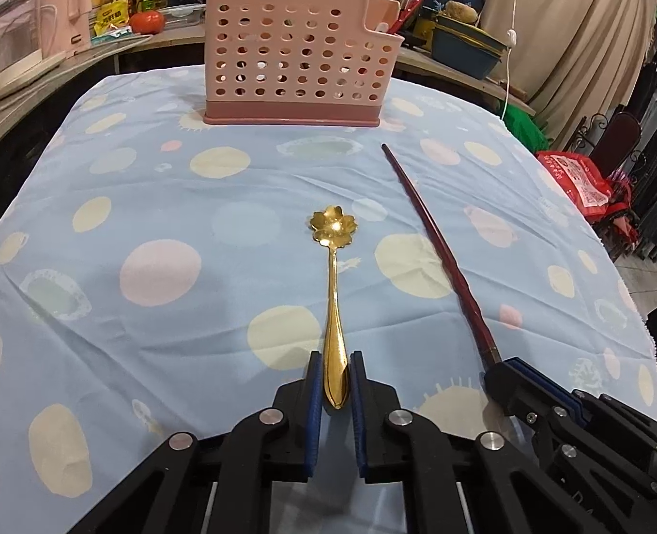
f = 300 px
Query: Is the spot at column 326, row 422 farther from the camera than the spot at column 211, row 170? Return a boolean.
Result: False
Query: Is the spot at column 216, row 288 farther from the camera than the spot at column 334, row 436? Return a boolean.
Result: True
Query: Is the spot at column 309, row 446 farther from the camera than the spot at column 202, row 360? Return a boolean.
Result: False
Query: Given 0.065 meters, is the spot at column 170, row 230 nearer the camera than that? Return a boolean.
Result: False
